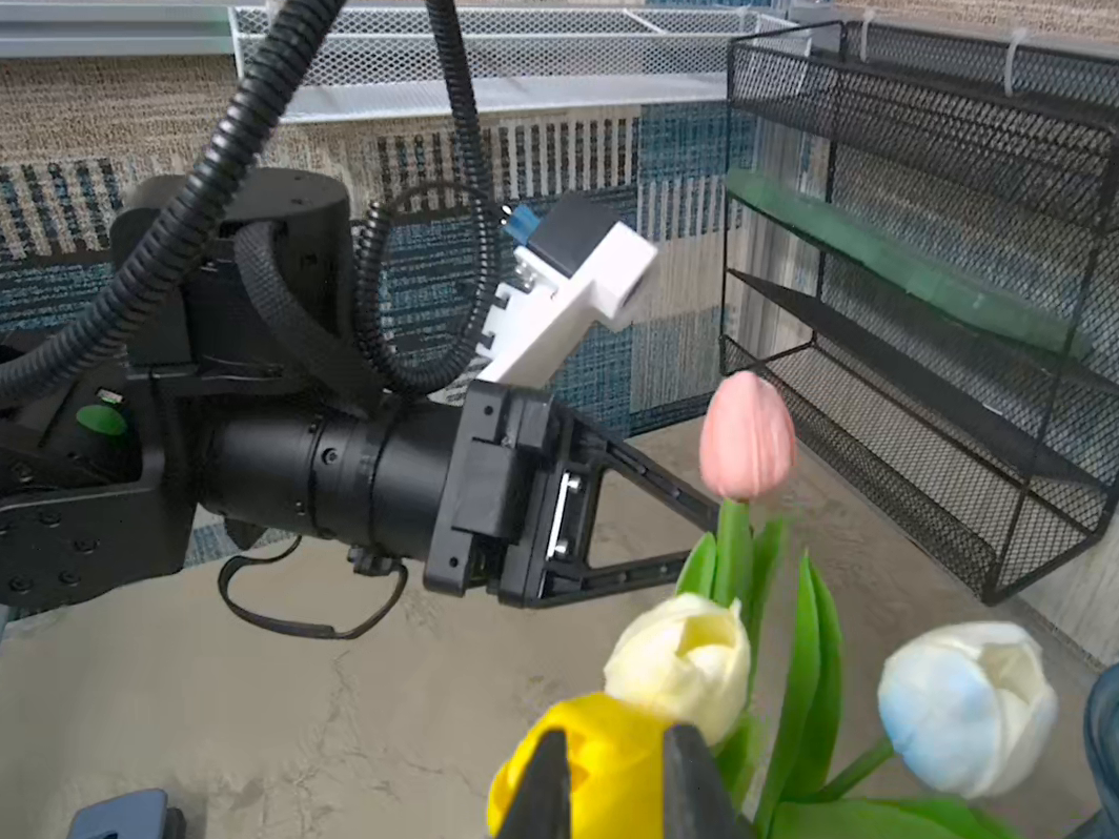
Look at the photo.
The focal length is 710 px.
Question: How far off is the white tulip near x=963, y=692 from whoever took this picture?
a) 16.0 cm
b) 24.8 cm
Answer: a

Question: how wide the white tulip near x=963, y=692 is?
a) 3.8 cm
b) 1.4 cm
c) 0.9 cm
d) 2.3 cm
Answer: a

